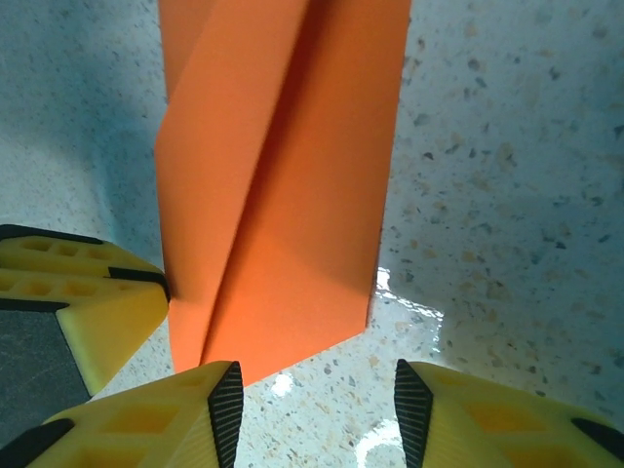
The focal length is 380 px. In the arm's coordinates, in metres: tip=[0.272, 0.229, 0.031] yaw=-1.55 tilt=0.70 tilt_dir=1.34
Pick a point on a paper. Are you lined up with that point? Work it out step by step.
Paper: pixel (283, 176)
Going straight down, the gripper lands at: (373, 335)
Error right in the image ≈ -0.032 m
Error up in the image ≈ 0.045 m
Image right, in the arm's axes = (cos(yaw), sin(yaw)) = (cos(-1.55), sin(-1.55)) = (0.021, -1.000)
Image up, in the arm's axes = (-sin(yaw), cos(yaw)) = (1.000, 0.021)
Move = error right × image right + error up × image up = -0.032 × (0.021, -1.000) + 0.045 × (1.000, 0.021) = (0.044, 0.033) m
Target = tip + move = (0.272, 0.229) + (0.044, 0.033) = (0.316, 0.262) m
Distance to move = √(0.044² + 0.033²) = 0.055 m
Lined up (within 0.02 m)? 0.055 ≥ 0.02, so no
